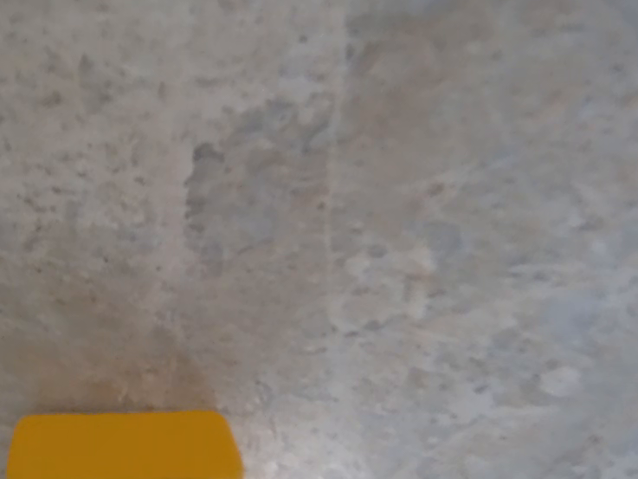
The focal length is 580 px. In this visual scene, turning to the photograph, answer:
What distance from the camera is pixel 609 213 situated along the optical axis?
9.1 cm

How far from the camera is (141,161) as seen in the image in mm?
69

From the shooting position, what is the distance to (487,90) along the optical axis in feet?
0.266

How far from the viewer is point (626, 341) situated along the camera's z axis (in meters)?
0.098

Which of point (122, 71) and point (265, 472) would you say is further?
point (265, 472)

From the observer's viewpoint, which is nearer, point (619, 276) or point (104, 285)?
point (104, 285)

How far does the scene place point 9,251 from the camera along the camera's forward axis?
0.216 ft

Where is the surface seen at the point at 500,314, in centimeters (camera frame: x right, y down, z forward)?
(2.3, 1.0, 9.1)

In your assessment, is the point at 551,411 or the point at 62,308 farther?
the point at 551,411

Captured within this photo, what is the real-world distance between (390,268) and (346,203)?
1.1cm

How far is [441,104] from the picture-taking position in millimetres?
80

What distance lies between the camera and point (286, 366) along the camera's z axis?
8.3cm

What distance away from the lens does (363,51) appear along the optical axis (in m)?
0.075

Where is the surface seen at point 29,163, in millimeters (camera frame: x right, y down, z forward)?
(-34, -9, 64)

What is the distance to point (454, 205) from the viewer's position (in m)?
0.084

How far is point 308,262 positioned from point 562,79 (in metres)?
0.035

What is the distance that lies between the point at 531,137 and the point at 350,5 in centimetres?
2.8

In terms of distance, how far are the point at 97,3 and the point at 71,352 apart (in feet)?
0.133

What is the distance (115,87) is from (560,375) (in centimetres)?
7.3

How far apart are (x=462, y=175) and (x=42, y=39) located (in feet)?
0.176

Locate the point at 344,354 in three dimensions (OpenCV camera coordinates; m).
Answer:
(0.003, 0.015, 0.085)
